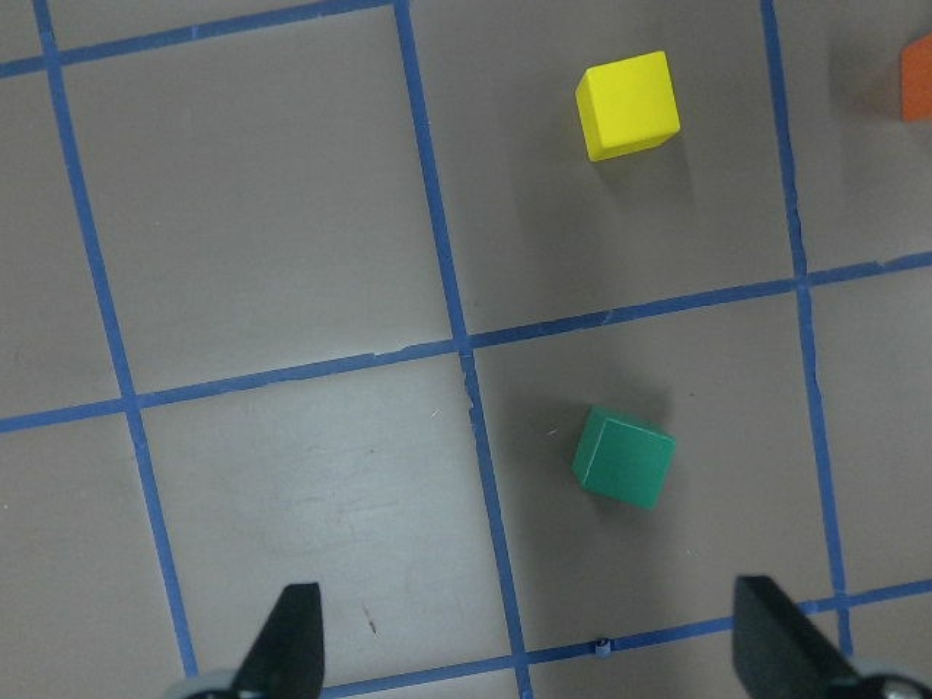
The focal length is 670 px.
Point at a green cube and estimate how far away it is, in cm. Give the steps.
Pixel: (622, 452)
Edge pixels: (578, 443), (665, 472)
Size in the image = sqrt((665 - 578)^2 + (472 - 443)^2) = 92 px
Physical size ≈ 6.0 cm
Depth = focal length * physical size / size in the image = 670 * 6.0 / 92 = 43.7 cm
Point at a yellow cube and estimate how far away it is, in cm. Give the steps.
Pixel: (626, 101)
Edge pixels: (582, 117), (674, 94)
Size in the image = sqrt((674 - 582)^2 + (117 - 94)^2) = 95 px
Physical size ≈ 5.8 cm
Depth = focal length * physical size / size in the image = 670 * 5.8 / 95 = 40.9 cm
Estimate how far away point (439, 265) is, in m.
0.470
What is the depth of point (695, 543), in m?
0.490
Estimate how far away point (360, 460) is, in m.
0.483
